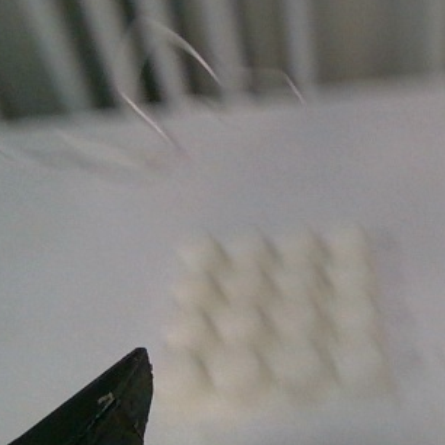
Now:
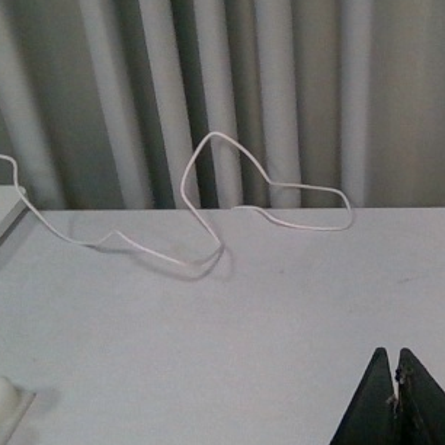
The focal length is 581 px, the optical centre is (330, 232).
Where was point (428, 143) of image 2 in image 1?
[374, 21]
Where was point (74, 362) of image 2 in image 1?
[33, 266]
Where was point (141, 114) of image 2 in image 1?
[70, 15]
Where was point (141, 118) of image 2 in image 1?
[71, 20]
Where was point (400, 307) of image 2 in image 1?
[357, 182]
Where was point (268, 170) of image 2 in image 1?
[212, 64]
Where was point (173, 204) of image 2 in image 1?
[119, 111]
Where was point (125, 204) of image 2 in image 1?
[69, 116]
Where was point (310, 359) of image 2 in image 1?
[271, 238]
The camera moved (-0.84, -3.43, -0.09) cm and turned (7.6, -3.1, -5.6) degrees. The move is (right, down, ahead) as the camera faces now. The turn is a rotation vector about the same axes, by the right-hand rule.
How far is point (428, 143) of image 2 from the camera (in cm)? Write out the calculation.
Same point in image 1: (374, 21)
Lens distortion: small
Corrected for the turn = (374, 21) rotated by (-7.6, 3.1, 5.6) degrees = (420, 110)
Parallax in y = 110 − 143 = -33 px
Pixels from centre = 110 − 232 = -122 px
Depth = (focal length × move down − pixels from centre × move ahead) ÷ parallax = (581 × (-3.43) − (-122) × (-0.09)) ÷ (-33) = (-1992.83 − 10.98) ÷ (-33) = -2003.81 ÷ (-33) = 60.7 cm
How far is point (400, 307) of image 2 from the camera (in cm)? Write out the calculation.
Same point in image 1: (357, 182)
Lens distortion: small
Corrected for the turn = (357, 182) rotated by (-7.6, 3.1, 5.6) degrees = (390, 263)
Parallax in y = 263 − 307 = -44 px
Pixels from centre = 263 − 232 = 31 px
Depth = (focal length × move down − pixels from centre × move ahead) ÷ parallax = (581 × (-3.43) − 31 × (-0.09)) ÷ (-44) = (-1992.83 − (-2.79)) ÷ (-44) = -1990.04 ÷ (-44) = 45.2 cm
